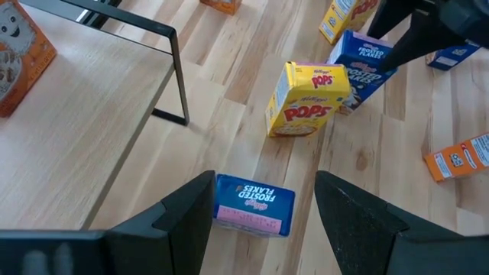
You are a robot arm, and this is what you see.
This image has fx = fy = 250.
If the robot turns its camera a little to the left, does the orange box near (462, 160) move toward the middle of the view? no
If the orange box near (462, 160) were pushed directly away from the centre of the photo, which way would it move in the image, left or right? right
